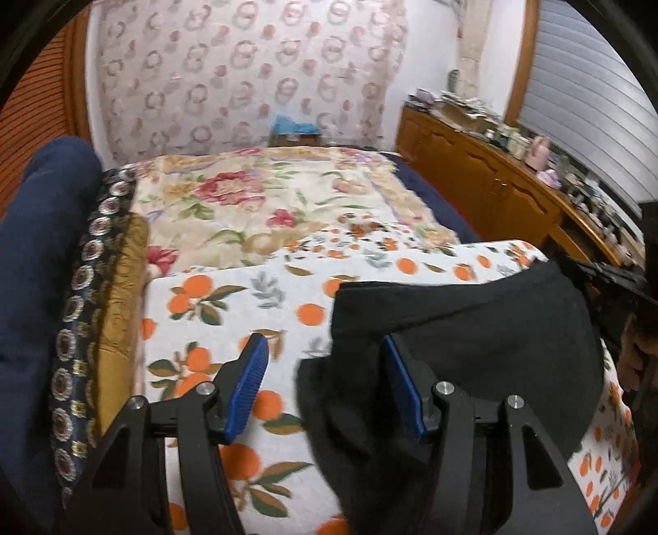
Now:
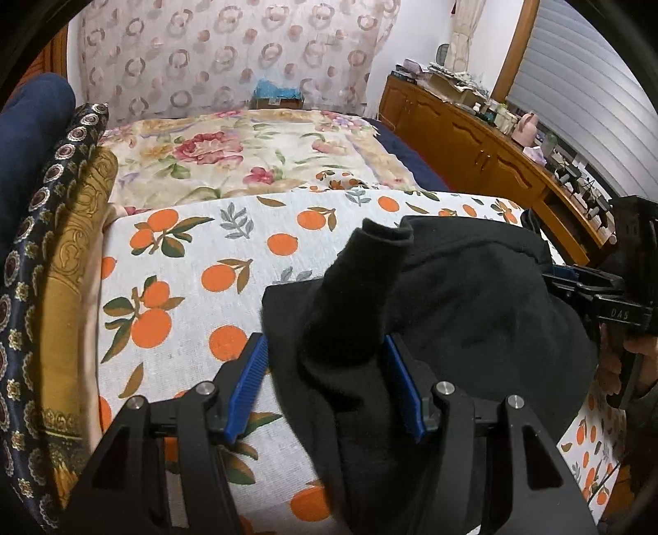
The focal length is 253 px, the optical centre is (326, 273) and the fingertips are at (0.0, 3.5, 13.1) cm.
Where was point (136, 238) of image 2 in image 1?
[173, 303]
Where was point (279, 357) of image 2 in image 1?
[311, 420]
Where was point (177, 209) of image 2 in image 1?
[210, 275]
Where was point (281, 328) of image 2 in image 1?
[312, 394]
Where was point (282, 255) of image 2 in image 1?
[311, 326]
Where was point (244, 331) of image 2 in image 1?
[280, 396]
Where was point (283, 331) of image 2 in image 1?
[314, 397]
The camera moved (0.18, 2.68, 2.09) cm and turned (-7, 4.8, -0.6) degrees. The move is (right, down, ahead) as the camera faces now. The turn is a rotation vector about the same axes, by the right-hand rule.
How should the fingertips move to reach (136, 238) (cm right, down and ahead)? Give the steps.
Match in image 1: (173, 303)
Lens distortion: too large to triangulate
Depth by eye ≈ 14.5 cm
Right of the camera ≈ -13.9 cm
Down from the camera ≈ -2.6 cm
From the fingertips = (right, down, depth) − fingertips = (-13.9, -2.6, 14.5) − (0.0, 3.5, 13.1) = (-13.9, -6.1, 1.4) cm
Between the fingers? no
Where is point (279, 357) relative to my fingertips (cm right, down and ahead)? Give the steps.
Match in image 1: (311, 420)
Lens distortion: too large to triangulate
Depth by eye ≈ 11.8 cm
Right of the camera ≈ -2.3 cm
Down from the camera ≈ 4.1 cm
From the fingertips = (right, down, depth) − fingertips = (-2.3, 4.1, 11.8) − (0.0, 3.5, 13.1) = (-2.3, 0.6, -1.3) cm
Between the fingers? maybe
